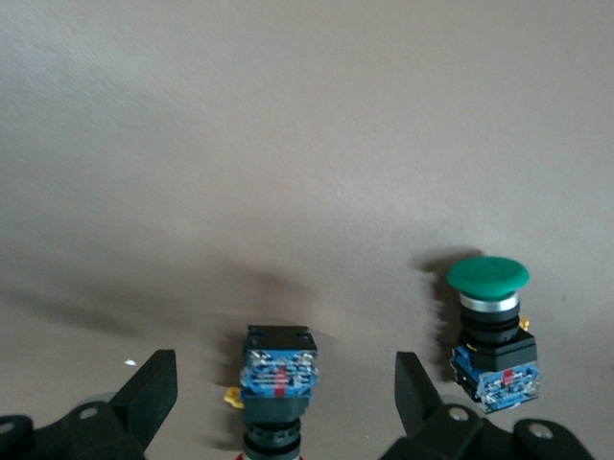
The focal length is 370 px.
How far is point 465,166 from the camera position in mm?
199

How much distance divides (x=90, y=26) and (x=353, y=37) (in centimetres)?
11.8

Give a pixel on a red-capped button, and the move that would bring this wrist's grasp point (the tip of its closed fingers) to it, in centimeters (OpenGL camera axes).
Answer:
[276, 382], offset (-0.5, -0.8, -1.0)

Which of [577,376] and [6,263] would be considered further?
[577,376]

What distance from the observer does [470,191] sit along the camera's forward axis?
202 millimetres

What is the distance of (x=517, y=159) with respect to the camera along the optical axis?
203 millimetres

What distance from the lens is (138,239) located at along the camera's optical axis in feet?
0.586

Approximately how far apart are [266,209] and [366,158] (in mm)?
57

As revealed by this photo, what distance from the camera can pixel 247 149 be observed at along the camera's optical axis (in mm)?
180

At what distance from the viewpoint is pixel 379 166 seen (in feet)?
0.629

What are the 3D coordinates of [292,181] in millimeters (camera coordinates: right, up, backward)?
(-9, 26, -186)

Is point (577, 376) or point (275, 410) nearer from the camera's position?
point (275, 410)

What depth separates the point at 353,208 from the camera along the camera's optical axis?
0.193m

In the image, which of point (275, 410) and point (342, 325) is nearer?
point (275, 410)

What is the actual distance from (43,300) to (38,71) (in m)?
0.104

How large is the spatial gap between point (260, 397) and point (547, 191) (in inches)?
7.52

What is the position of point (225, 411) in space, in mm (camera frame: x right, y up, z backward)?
(-46, -97, -202)

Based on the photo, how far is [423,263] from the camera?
0.672 feet
